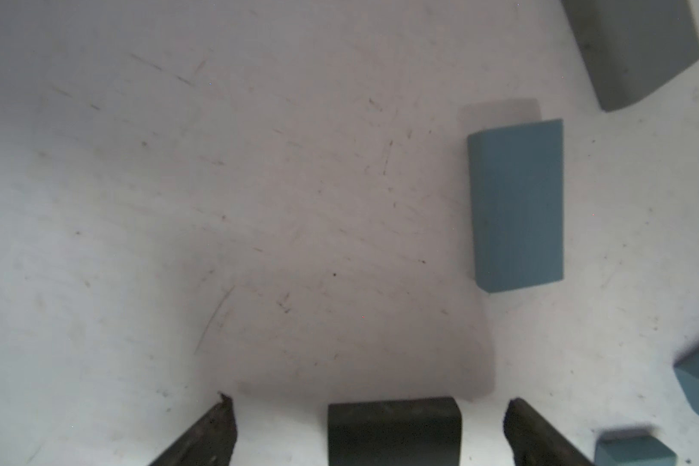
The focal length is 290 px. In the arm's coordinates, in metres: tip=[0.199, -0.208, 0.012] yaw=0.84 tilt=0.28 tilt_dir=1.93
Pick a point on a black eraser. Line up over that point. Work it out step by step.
Black eraser: at (395, 443)
Spot straight below the gripper: (366, 412)
Offset right in the image ≈ 0.009 m
Offset up in the image ≈ -0.009 m
Image right, in the arm's axes = (cos(yaw), sin(yaw)) = (cos(0.84), sin(0.84)) = (0.667, 0.745)
Image up, in the arm's axes = (-sin(yaw), cos(yaw)) = (-0.745, 0.667)
Move = offset right × image right + offset up × image up = 0.009 × (0.667, 0.745) + (-0.009) × (-0.745, 0.667) = (0.013, 0.001) m
New position = tip + move = (0.199, -0.208) + (0.013, 0.001) = (0.212, -0.207) m
Distance to move = √(0.013² + 0.001²) = 0.013 m
Lined up before moving (within 0.02 m)? 0.013 < 0.02, so yes
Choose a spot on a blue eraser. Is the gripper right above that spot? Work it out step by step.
Blue eraser: at (514, 205)
Spot straight below the gripper: (366, 412)
Offset right in the image ≈ 0.043 m
Offset up in the image ≈ 0.063 m
Image right, in the arm's axes = (cos(yaw), sin(yaw)) = (cos(0.84), sin(0.84)) = (0.667, 0.745)
Image up, in the arm's axes = (-sin(yaw), cos(yaw)) = (-0.745, 0.667)
Move = offset right × image right + offset up × image up = 0.043 × (0.667, 0.745) + 0.063 × (-0.745, 0.667) = (-0.018, 0.074) m
New position = tip + move = (0.199, -0.208) + (-0.018, 0.074) = (0.181, -0.134) m
Distance to move = √((-0.018)² + 0.074²) = 0.076 m
Lined up (within 0.02 m)? 0.076 ≥ 0.02, so no
